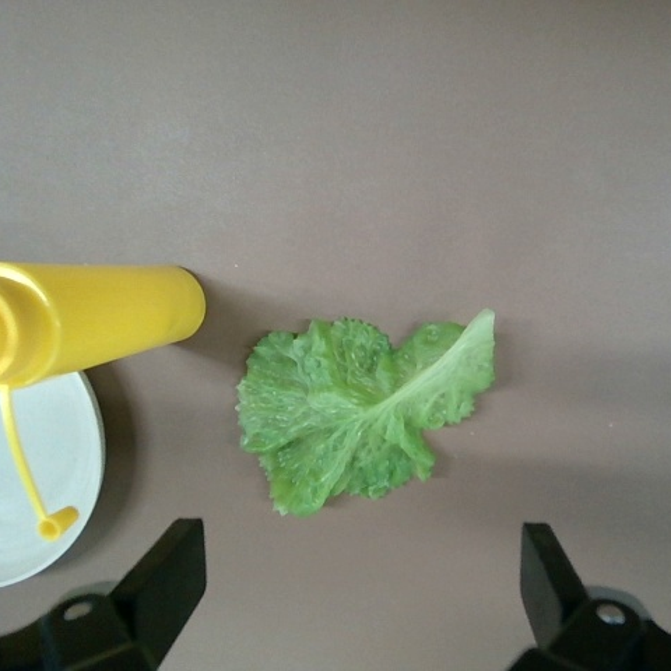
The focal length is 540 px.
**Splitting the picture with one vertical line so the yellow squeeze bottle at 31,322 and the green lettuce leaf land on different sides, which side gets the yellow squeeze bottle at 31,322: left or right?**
left

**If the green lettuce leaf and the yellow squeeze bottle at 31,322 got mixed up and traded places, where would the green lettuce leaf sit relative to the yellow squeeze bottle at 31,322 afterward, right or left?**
left

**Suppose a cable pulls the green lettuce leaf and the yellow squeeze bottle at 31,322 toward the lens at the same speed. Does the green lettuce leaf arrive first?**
no

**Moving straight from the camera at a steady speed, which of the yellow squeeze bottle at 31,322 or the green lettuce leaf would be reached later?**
the green lettuce leaf

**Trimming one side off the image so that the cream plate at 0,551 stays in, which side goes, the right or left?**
right

